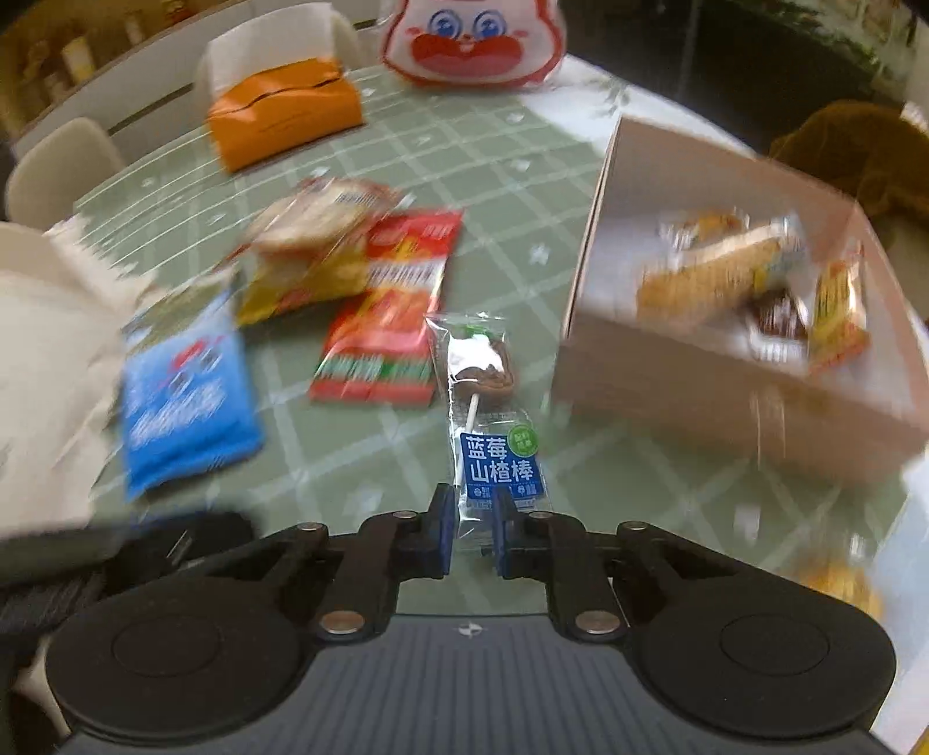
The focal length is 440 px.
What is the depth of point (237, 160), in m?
0.341
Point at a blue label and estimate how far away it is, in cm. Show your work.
Location: (492, 465)
Endpoints: (464, 471), (538, 468)
Span in pixels = √((538 − 464)² + (471 − 468)²) = 74 px
Physical span ≈ 2.4 cm
Depth = focal length × physical span ÷ span in pixels = 440 × 2.4 ÷ 74 = 14.3 cm
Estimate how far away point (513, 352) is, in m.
0.219
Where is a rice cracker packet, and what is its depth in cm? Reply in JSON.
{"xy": [375, 349], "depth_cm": 21.6}
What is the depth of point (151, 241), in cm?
30.7
